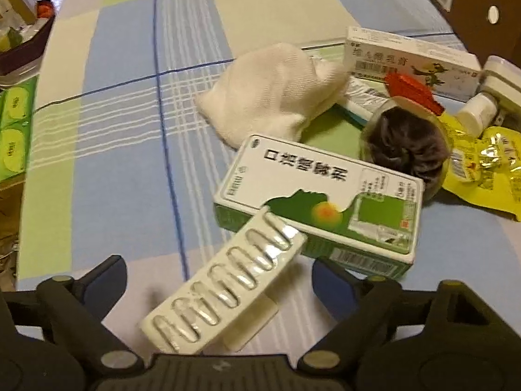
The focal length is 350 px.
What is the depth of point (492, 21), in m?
0.233
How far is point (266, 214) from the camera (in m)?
0.162
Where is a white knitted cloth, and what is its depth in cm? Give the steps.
Location: (273, 89)
Edges: (239, 56), (305, 126)
Size in pixels = sqrt((305 - 239)^2 + (126 - 56)^2) = 96 px
True size: about 6.6 cm
Distance from the camera = focal length * true size / size in pixels = 350 * 6.6 / 96 = 24.1 cm
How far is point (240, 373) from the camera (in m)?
0.057
